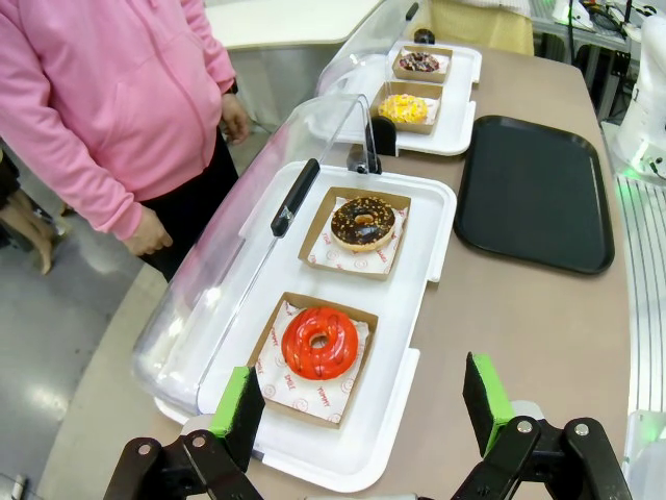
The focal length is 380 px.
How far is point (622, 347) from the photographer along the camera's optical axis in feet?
1.296

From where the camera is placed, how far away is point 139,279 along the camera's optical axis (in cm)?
180.4

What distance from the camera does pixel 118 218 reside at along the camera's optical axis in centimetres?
59.0

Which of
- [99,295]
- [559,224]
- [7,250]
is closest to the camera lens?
[559,224]

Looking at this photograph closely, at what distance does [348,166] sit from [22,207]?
2.259 m

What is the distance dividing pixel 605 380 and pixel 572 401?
2.30 inches

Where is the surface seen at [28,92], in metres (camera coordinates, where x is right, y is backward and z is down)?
(-0.467, -0.401, -0.251)

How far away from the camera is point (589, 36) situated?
1.180 m

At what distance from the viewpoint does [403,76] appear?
797 millimetres

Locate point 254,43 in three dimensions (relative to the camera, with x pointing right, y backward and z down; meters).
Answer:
(-0.265, -1.116, -0.716)

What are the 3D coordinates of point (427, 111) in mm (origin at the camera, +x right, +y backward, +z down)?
(184, -688, -281)

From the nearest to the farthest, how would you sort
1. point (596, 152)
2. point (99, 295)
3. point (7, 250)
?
point (596, 152)
point (99, 295)
point (7, 250)

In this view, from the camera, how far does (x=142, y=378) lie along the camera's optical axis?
0.987 ft

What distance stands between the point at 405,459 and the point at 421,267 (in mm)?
256

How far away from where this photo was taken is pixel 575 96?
0.724 m

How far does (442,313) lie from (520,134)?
1.404 ft

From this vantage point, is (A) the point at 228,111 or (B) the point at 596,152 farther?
(A) the point at 228,111

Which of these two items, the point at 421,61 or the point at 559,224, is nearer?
the point at 559,224

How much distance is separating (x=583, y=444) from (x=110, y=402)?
72.22 inches

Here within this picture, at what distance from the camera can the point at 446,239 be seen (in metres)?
0.514

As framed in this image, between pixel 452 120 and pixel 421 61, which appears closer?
pixel 452 120

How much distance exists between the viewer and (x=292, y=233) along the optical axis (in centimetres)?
58.3

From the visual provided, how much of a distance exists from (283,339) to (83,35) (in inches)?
21.83
